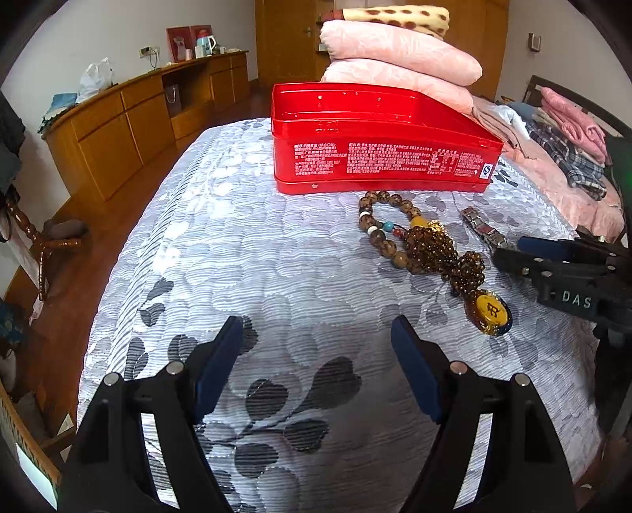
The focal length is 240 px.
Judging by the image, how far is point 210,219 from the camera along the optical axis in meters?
0.19

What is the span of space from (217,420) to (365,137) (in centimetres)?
21.1

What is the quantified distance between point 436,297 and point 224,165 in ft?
0.81

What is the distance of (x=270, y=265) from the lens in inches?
6.15

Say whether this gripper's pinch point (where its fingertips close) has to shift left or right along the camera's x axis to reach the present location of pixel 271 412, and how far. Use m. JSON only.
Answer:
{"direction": "left", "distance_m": 0.022}

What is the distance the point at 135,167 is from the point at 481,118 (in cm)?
183.4

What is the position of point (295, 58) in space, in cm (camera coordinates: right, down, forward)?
(-34.1, -303.9, 273.3)

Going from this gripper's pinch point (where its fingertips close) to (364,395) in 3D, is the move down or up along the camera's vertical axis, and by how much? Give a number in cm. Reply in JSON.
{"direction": "down", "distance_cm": 3.2}

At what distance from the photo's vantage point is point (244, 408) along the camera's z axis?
0.322ft

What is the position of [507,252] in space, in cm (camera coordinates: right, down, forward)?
(14.5, -0.5, 14.4)

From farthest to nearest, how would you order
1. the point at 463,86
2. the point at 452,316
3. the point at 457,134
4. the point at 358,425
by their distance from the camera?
the point at 463,86
the point at 457,134
the point at 452,316
the point at 358,425

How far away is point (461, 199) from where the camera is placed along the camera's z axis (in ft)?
0.71

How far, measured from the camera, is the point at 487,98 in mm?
2146

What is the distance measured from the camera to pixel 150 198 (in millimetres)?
997

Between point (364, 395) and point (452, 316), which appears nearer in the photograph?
point (364, 395)

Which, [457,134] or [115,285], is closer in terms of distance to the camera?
[115,285]

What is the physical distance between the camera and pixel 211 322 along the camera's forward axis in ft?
0.42

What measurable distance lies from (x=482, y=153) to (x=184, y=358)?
30.2 centimetres

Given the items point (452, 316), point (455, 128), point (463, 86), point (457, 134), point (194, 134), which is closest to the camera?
point (452, 316)

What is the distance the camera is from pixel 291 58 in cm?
274.5

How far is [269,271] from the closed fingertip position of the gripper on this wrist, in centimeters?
4.6

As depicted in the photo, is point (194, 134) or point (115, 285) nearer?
point (115, 285)

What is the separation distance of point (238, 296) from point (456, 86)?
1.08 meters

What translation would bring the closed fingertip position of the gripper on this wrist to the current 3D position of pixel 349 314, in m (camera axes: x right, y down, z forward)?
(0.018, -0.004, 0.004)

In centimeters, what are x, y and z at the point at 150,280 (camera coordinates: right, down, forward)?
(-12.0, 1.5, 14.4)

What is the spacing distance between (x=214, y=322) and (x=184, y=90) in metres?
2.37

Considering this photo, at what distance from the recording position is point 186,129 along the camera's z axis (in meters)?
1.45
